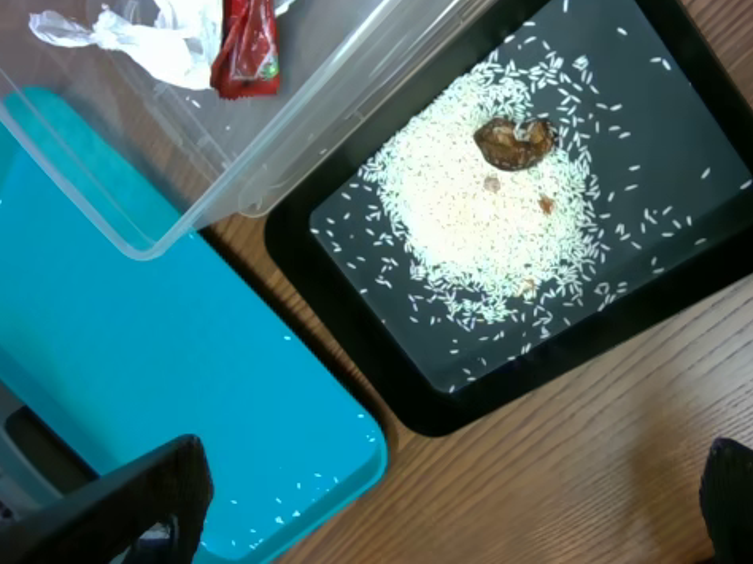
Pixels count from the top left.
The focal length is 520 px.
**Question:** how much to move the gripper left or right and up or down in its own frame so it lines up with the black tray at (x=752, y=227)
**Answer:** 166 mm to the right and 23 mm down

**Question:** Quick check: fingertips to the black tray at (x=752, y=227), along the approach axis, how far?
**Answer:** 201 mm

